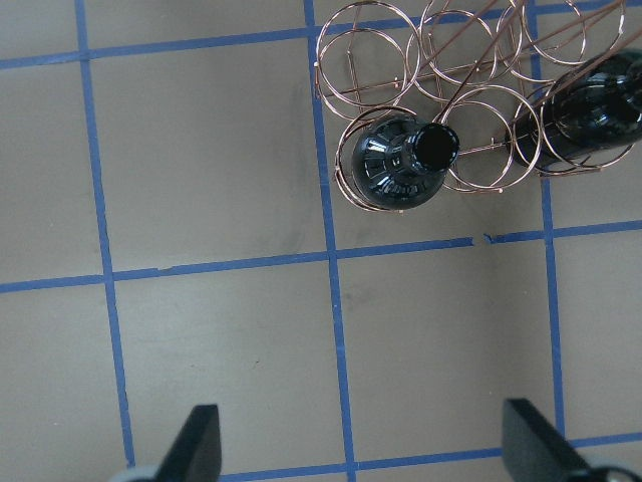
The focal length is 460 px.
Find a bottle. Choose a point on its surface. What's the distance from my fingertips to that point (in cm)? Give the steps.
Where the fingertips would meet: at (358, 412), depth ~ 16.0 cm
Bottle: at (404, 155), depth ~ 26.7 cm
Forward = object depth - fingertip depth = 26.7 - 16.0 = 10.7 cm
Right of the fingertips ~ 3.4 cm
Down from the fingertips ~ -10.8 cm
Distance = sqrt(forward**2 + right**2 + down**2) = sqrt(10.7**2 + 3.4**2 + (-10.8)**2) = 15.6 cm
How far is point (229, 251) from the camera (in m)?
0.51
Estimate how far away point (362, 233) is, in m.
0.51
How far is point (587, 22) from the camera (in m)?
0.50
